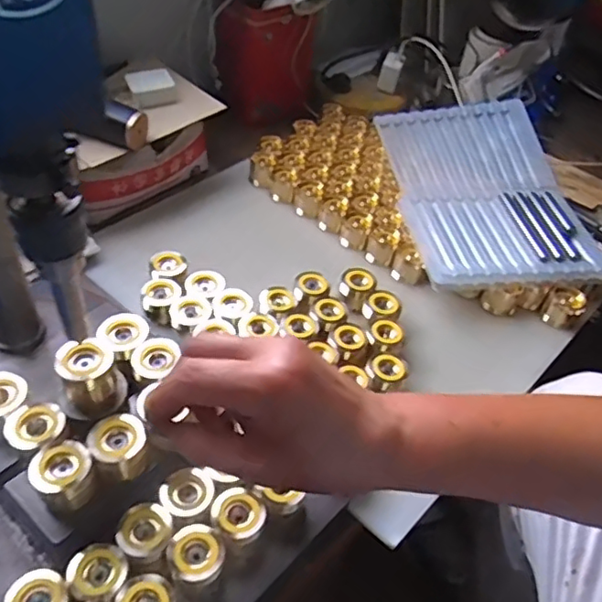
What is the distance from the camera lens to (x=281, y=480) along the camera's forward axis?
0.299 m

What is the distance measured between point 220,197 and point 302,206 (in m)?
0.132

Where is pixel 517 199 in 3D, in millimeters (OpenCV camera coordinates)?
(280, -131, 789)

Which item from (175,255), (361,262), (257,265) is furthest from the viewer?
(257,265)

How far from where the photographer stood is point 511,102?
2.870 ft

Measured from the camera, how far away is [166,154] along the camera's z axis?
2.473ft

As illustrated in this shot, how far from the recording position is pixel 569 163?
870 mm

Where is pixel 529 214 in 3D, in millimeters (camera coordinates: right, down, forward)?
(287, -109, 767)

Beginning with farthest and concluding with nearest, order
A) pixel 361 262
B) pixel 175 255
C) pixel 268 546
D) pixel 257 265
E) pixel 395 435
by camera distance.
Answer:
pixel 257 265 → pixel 361 262 → pixel 175 255 → pixel 268 546 → pixel 395 435

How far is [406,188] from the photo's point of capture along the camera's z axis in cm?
78.9

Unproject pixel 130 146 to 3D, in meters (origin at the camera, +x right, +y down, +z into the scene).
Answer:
(-0.197, -0.178, 0.692)

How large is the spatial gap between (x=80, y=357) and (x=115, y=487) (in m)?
0.102

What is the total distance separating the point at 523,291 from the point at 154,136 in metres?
0.474

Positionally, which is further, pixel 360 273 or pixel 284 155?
pixel 284 155

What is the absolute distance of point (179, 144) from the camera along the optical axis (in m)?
0.769

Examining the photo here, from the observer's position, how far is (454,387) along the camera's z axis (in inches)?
24.63

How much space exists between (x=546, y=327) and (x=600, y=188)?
0.273 metres

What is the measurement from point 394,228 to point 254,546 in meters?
0.439

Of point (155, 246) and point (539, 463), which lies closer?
point (539, 463)

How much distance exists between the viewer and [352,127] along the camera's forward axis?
92.1cm

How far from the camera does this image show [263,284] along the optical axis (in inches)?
33.14

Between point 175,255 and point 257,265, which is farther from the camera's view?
point 257,265

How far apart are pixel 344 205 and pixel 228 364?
53.0 centimetres
